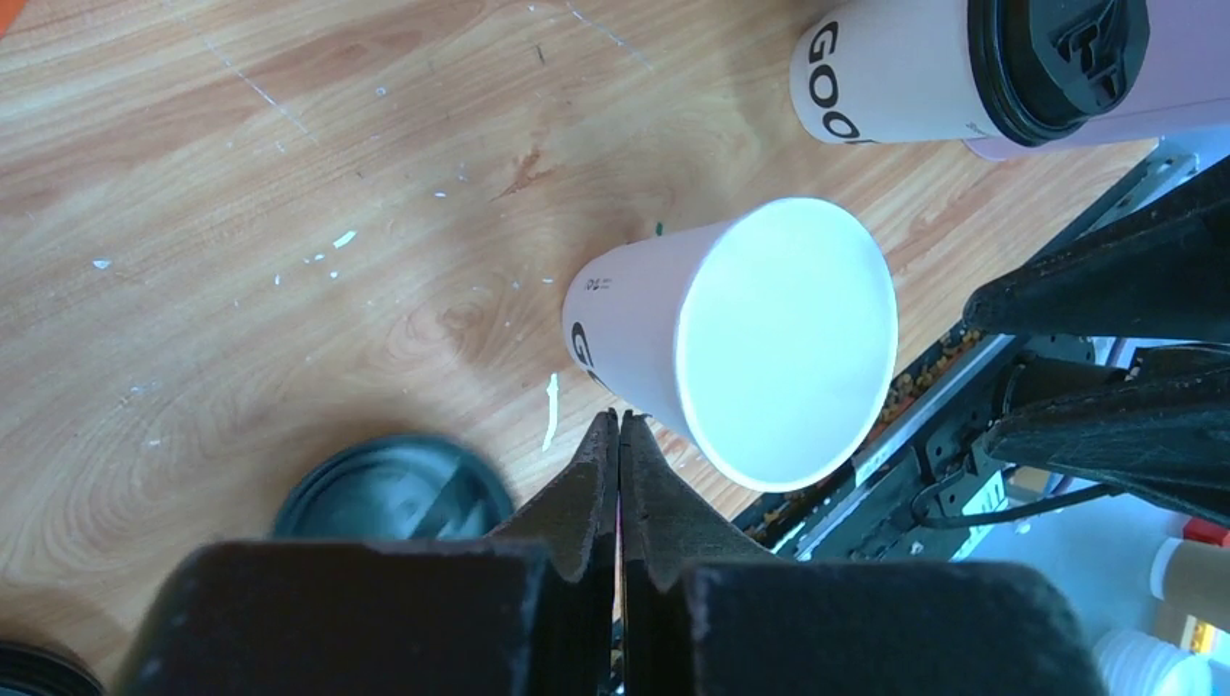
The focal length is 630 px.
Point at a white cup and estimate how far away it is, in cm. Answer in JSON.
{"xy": [731, 315], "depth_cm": 18.0}
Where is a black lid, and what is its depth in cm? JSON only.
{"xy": [1056, 51], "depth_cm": 21.7}
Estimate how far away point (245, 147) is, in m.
0.205
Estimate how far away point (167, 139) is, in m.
0.195
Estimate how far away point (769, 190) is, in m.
0.315
